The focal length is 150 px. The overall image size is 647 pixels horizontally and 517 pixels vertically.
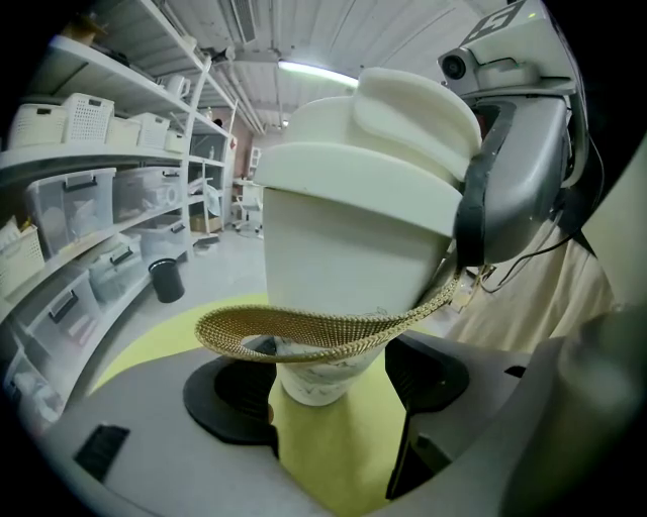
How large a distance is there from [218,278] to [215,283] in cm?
7.8

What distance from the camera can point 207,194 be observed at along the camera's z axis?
144.3cm

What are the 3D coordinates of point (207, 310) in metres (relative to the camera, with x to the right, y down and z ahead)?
(-0.169, 0.076, 0.177)

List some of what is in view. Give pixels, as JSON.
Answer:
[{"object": "white bottle", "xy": [344, 252]}, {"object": "woven gold strap", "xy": [303, 328]}]

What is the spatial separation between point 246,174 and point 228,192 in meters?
2.574

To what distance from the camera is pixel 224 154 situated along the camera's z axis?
5.433 feet

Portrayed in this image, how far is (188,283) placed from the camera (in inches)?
39.59

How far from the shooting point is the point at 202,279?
111.2cm

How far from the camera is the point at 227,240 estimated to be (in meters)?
1.903

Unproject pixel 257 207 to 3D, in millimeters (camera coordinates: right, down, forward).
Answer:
(-1078, -747, 2155)

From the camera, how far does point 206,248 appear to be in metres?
1.526

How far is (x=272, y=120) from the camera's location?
340.5 centimetres

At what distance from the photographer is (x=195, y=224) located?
4.659 feet

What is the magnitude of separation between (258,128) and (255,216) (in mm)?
3295

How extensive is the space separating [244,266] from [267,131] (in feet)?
15.920
